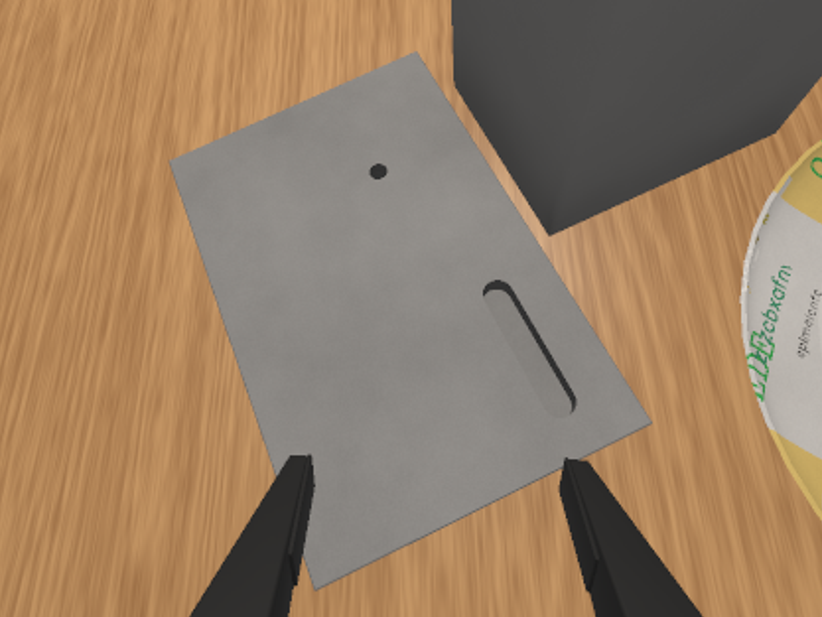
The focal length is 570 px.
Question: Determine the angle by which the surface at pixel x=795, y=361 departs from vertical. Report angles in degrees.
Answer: 72 degrees

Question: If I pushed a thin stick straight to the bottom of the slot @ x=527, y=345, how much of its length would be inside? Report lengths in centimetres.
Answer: 0.9 centimetres

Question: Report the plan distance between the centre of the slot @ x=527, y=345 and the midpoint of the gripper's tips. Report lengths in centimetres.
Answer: 5.1 centimetres

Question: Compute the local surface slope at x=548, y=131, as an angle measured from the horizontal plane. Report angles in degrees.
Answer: 90 degrees

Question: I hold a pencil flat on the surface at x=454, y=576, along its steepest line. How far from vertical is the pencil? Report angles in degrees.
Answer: 90 degrees

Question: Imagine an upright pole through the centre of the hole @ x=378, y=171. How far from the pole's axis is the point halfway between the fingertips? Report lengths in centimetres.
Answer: 11.6 centimetres

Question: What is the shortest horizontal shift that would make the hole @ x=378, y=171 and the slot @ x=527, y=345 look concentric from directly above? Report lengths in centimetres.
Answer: 8.8 centimetres

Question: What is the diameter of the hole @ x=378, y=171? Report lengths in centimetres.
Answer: 0.7 centimetres

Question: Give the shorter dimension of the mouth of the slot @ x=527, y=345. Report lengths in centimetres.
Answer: 1.1 centimetres

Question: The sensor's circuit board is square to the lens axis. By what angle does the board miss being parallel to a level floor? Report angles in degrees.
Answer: 20 degrees

